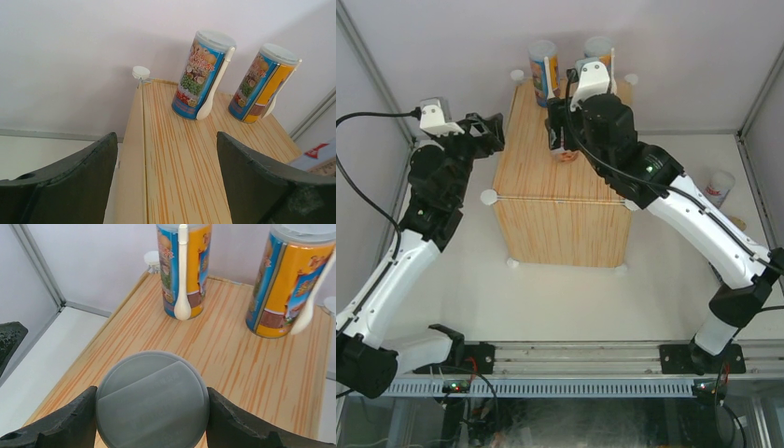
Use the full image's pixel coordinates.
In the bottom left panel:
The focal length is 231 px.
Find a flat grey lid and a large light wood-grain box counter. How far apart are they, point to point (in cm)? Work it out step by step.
Flat grey lid: at (152, 421), depth: about 12.6 cm
Large light wood-grain box counter: at (247, 377), depth: about 29.0 cm
Difference in the image plane: about 12.0 cm
Depth difference = 29.0 - 12.6 = 16.4 cm
Total distance = sqrt(difference in the image plane^2 + depth difference^2) = sqrt(12.0^2 + 16.4^2) = 20.3 cm
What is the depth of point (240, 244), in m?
0.453
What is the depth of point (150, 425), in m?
0.126
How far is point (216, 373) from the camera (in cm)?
29.8
